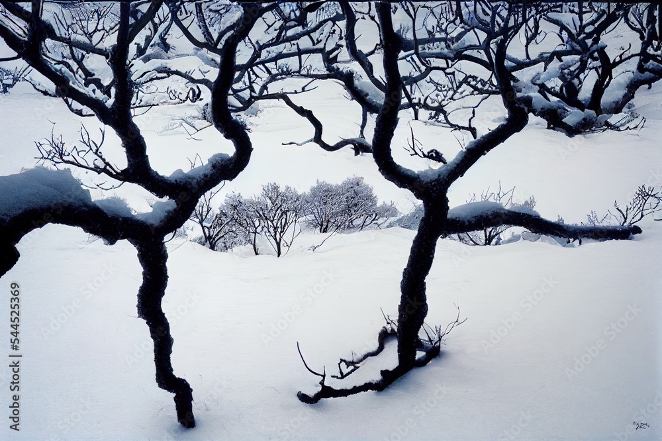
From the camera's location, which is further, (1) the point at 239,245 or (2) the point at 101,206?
(1) the point at 239,245

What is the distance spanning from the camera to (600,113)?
3973 millimetres

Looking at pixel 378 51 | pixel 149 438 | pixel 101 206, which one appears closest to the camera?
pixel 101 206

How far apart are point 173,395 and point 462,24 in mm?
4690

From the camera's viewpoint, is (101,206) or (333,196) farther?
(333,196)

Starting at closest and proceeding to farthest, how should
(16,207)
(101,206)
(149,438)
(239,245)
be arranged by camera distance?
(16,207) < (101,206) < (149,438) < (239,245)

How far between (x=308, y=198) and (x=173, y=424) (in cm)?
865

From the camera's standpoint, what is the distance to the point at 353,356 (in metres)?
4.15

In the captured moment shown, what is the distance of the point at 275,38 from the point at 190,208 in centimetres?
178

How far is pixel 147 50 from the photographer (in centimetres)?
466

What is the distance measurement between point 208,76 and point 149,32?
2.82m

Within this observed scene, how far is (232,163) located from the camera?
10.4 feet

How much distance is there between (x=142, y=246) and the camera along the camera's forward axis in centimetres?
292

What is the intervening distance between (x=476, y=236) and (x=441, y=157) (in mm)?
7029

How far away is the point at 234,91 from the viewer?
3.85m

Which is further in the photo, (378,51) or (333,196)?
(333,196)

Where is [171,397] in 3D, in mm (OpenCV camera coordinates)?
(-1421, 1581, 3520)

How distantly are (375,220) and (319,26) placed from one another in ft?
28.6

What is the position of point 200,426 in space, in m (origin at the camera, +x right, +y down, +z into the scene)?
(-1.05, 1.65, 3.16)

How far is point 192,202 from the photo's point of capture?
3070mm

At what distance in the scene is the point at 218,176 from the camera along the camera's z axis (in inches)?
124

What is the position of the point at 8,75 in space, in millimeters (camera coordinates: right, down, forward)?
(-4719, -2125, 5766)

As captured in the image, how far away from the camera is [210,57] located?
375 cm
